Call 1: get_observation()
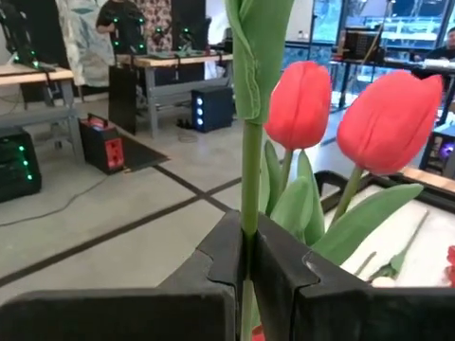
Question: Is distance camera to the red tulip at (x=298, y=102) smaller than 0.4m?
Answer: yep

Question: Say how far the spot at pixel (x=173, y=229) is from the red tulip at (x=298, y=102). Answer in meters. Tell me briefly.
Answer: I get 1.78m.

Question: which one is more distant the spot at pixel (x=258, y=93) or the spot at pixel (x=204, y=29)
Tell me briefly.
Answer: The spot at pixel (x=204, y=29) is farther.

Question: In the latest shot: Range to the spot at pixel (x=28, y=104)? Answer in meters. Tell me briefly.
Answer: It's roughly 2.94m from the lens.

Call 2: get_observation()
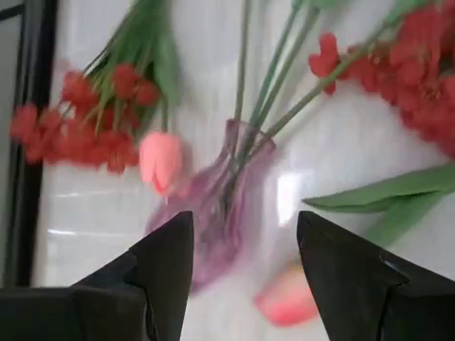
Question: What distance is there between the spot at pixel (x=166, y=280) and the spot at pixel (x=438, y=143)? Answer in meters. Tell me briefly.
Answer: ~0.18m

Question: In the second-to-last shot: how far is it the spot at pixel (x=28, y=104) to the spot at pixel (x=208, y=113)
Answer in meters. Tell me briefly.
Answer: Straight line: 1.80m.

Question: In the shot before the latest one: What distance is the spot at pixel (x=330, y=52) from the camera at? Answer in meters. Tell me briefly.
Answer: Estimated at 4.42m.

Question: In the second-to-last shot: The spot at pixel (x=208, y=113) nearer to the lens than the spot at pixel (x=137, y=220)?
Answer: nope

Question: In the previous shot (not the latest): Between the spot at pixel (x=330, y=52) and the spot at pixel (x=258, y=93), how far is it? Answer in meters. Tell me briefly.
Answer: Estimated: 4.86m.

